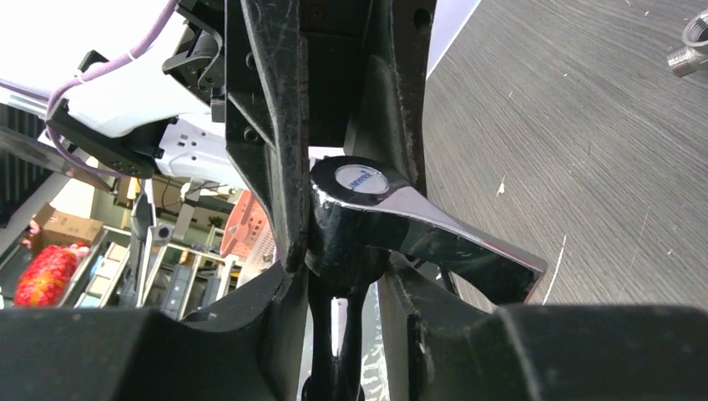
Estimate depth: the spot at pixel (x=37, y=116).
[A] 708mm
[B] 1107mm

[A] 708mm

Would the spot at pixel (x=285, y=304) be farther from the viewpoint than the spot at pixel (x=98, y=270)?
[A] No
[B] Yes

[A] No

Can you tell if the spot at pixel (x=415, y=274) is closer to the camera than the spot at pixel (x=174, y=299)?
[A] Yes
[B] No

[A] Yes

